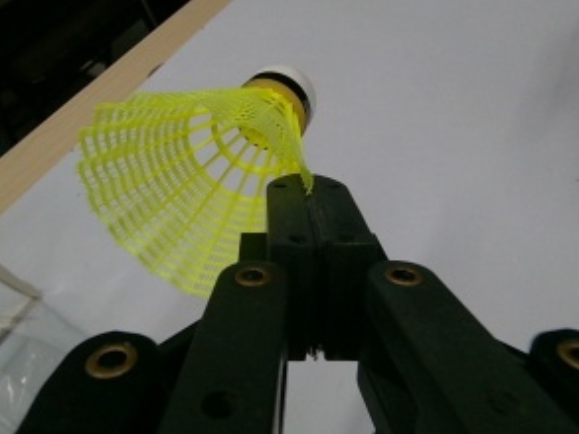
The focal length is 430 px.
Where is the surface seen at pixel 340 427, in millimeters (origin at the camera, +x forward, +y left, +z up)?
(212, -25, -103)

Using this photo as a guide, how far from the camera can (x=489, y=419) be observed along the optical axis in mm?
48

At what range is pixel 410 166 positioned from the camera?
309 mm

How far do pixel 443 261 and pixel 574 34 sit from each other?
266mm

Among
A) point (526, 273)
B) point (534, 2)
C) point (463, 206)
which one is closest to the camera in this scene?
point (526, 273)

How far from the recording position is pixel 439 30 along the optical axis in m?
0.406

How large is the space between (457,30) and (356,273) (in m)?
0.395

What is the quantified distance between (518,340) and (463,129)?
0.163 metres

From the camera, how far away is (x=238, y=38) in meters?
0.443

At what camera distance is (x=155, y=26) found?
1.190 metres

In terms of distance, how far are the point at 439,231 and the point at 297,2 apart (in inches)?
12.95

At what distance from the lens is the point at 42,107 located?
1.005 metres

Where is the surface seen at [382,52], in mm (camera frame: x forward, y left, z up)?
(397, -85, 153)

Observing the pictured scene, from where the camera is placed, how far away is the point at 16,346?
10.17 inches

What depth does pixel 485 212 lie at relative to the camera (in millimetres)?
278

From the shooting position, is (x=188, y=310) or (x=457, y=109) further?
(x=457, y=109)

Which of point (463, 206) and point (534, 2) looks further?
point (534, 2)

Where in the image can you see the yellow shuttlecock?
(182, 186)
